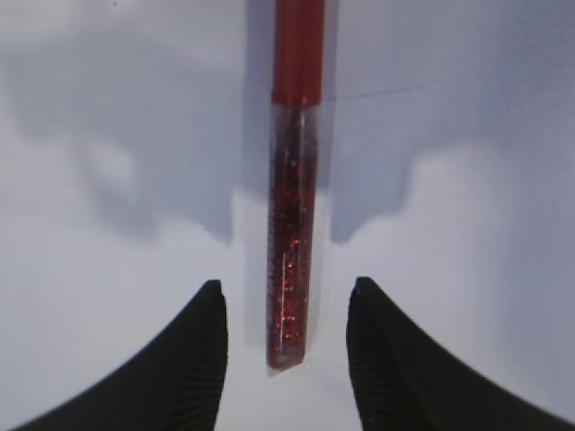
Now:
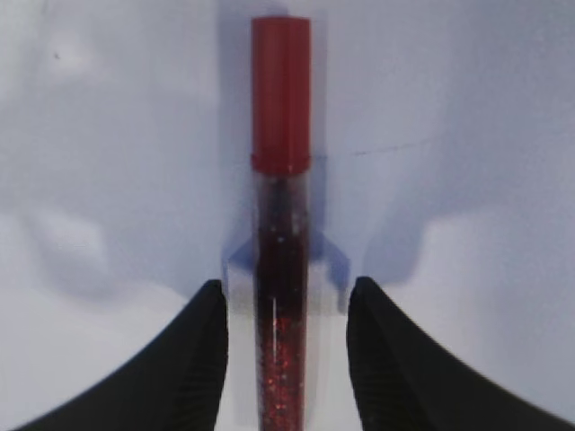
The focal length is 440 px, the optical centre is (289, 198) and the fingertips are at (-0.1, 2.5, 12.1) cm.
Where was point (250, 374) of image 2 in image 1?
[261, 282]
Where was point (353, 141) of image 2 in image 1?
[358, 83]
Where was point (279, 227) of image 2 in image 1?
[293, 153]
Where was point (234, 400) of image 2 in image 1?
[244, 315]
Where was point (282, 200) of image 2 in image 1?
[296, 129]
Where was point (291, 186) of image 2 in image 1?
[304, 117]
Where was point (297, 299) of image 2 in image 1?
[305, 216]
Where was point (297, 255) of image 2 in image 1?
[307, 178]
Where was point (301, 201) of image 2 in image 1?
[312, 131]
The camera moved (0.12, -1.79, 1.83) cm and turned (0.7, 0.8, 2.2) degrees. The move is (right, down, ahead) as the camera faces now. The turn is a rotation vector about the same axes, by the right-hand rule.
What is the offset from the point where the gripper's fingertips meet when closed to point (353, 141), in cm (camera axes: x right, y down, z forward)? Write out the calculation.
Match in image 1: (358, 83)
Lens distortion: small
Corrected for the turn = (358, 83) rotated by (-0.7, -0.8, -2.2) degrees = (347, 87)
Disparity in y = 87 - 141 = -54 px
Pixels from centre = 87 - 198 = -111 px
Depth = (focal length * move down - pixels from centre * move ahead) / disparity = (440 * (-1.79) - (-111) * 1.83) / (-54) = (-787.6 - (-203.13)) / (-54) = -584.47 / (-54) = 10.8 cm
Right of the camera = (x - centre x) * depth / focal length = (353 - 289) * 10.8 / 440 = 1.6 cm
Down from the camera = (y - centre y) * depth / focal length = (141 - 198) * 10.8 / 440 = -1.4 cm
Offset = (right, down, depth) - fingertips = (1.6, -1.4, 10.8) - (-0.1, 2.5, 12.1) = (1.7, -3.9, -1.3) cm
Between the fingers? no
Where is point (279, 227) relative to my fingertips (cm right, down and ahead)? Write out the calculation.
Match in image 1: (293, 153)
Lens distortion: small
Corrected for the turn = (293, 153) rotated by (-0.7, -0.8, -2.2) degrees = (285, 158)
Disparity in y = 158 - 227 = -69 px
Pixels from centre = 158 - 198 = -40 px
Depth = (focal length * move down - pixels from centre * move ahead) / disparity = (440 * (-1.79) - (-40) * 1.83) / (-69) = (-787.6 - (-73.2)) / (-69) = -714.4 / (-69) = 10.4 cm
Right of the camera = (x - centre x) * depth / focal length = (279 - 289) * 10.4 / 440 = -0.2 cm
Down from the camera = (y - centre y) * depth / focal length = (227 - 198) * 10.4 / 440 = 0.7 cm
Offset = (right, down, depth) - fingertips = (-0.2, 0.7, 10.4) - (-0.1, 2.5, 12.1) = (-0.1, -1.8, -1.7) cm
Between the fingers? no
